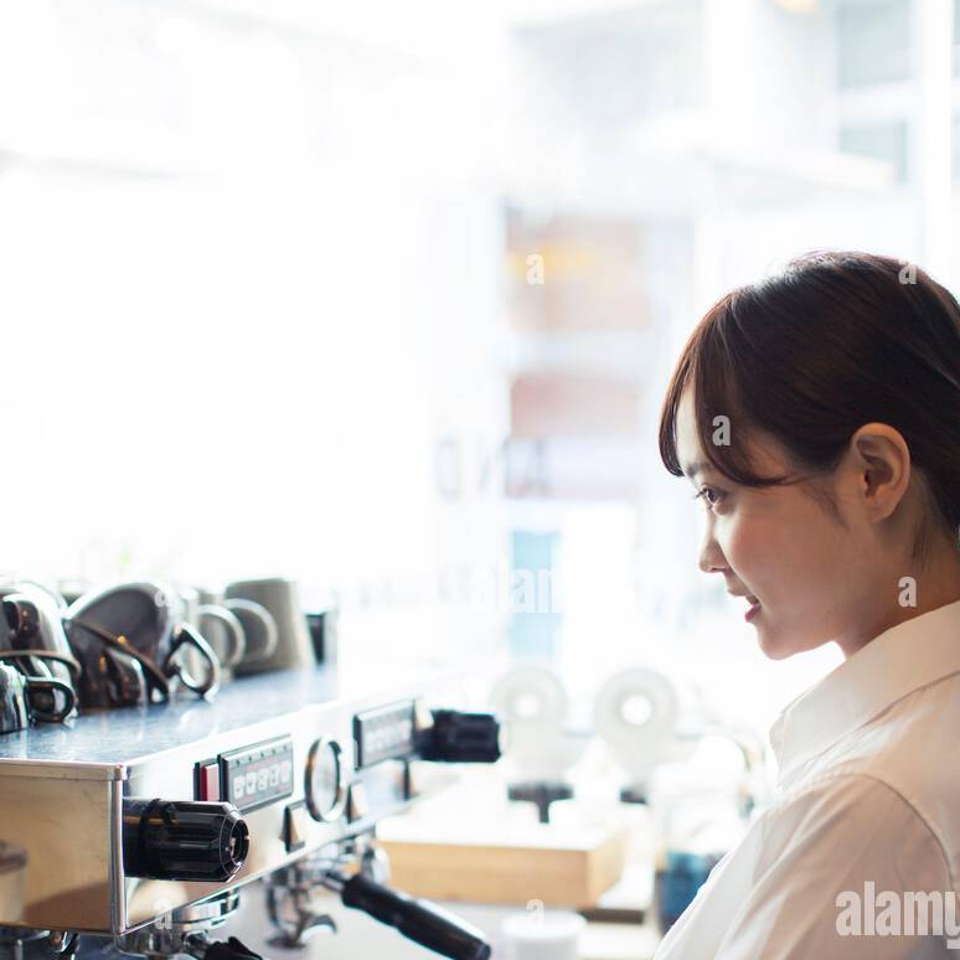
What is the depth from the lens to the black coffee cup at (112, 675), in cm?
120.8
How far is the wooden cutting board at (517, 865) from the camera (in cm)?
205.3
